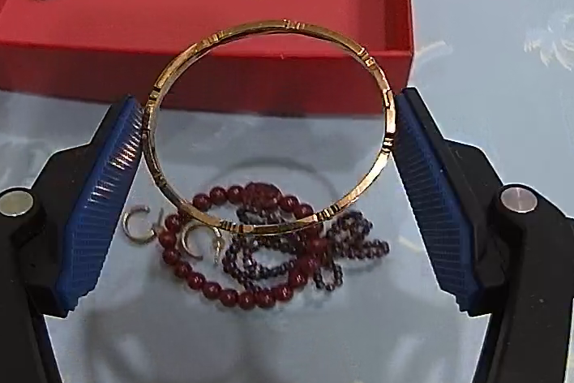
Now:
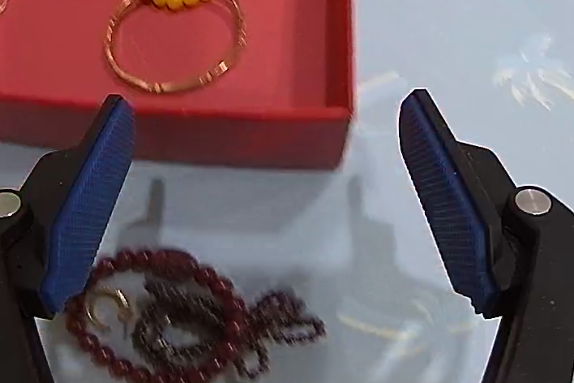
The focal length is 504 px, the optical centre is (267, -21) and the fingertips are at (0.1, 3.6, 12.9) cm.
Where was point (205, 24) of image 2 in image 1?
[283, 3]
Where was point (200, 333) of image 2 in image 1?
[284, 255]
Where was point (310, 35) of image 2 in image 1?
[372, 10]
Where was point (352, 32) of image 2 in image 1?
[409, 8]
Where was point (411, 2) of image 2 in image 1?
out of view
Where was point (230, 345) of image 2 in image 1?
[310, 263]
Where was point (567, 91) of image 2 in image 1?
out of view
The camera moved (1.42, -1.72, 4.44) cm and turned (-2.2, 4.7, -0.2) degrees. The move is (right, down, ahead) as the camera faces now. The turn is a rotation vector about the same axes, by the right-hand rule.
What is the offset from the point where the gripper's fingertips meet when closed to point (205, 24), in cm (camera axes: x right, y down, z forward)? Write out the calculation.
Match in image 1: (283, 3)
Lens distortion: small
Without the rotation = (283, 3) rotated by (2.2, -4.7, 0.2) degrees = (242, -16)
Disparity in y = -16 - 24 = -40 px
Pixels from centre = -16 - (-21) = 5 px
Depth = (focal length * move down - pixels from centre * move ahead) / disparity = (504 * (-1.72) - 5 * 4.44) / (-40) = (-866.88 - 22.2) / (-40) = -889.08 / (-40) = 22.2 cm
Right of the camera = (x - centre x) * depth / focal length = (205 - 267) * 22.2 / 504 = -2.7 cm
Down from the camera = (y - centre y) * depth / focal length = (24 - (-21)) * 22.2 / 504 = 2.0 cm
From the fingertips = (right, down, depth) - fingertips = (-2.7, 2.0, 22.2) - (0.1, 3.6, 12.9) = (-2.8, -1.6, 9.3) cm
Between the fingers? no
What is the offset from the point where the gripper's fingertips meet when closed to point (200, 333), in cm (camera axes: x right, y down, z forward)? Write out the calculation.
Match in image 1: (284, 255)
Lens distortion: too large to triangulate
Depth: about 13.9 cm
Right of the camera: about -2.3 cm
Down from the camera: about 12.0 cm
From the fingertips = (right, down, depth) - fingertips = (-2.3, 12.0, 13.9) - (0.1, 3.6, 12.9) = (-2.4, 8.4, 1.0) cm
Between the fingers? no
